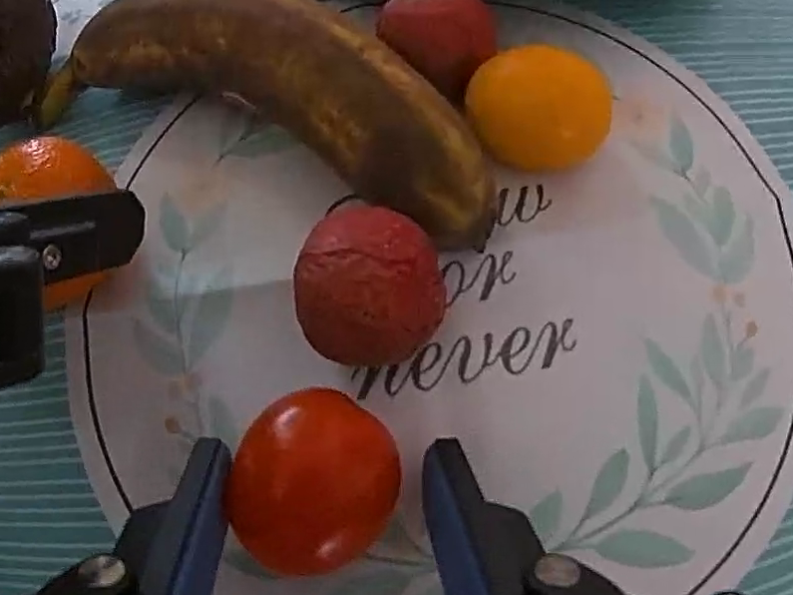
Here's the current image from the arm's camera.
Q1. What is the Euclidean distance between the banana at (304,66) and the orange at (44,165)?
A1. Approximately 2.7 inches.

Q2. closer one? the tomato at (315,475) / the banana
A2. Should be the tomato.

Q3. Any idea how wide the tomato at (315,475) is?
A3. Roughly 1.3 inches.

Q4. the depth at the orange at (44,165)?
A4. Roughly 5.5 inches.

